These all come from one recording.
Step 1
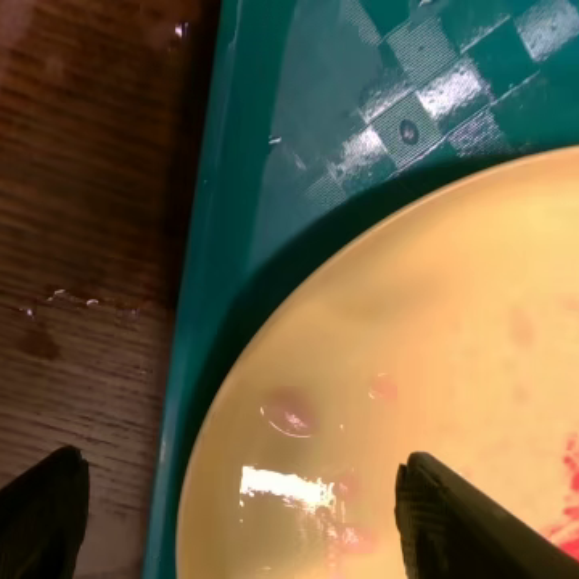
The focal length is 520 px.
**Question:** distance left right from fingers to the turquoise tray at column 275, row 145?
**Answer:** 0.007 m right

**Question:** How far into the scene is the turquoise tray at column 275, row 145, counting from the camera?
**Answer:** 0.118 m

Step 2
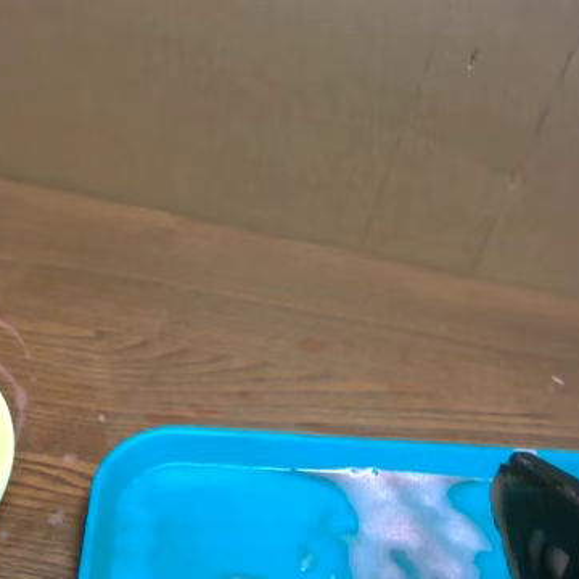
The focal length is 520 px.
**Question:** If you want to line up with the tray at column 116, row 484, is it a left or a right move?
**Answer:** Left

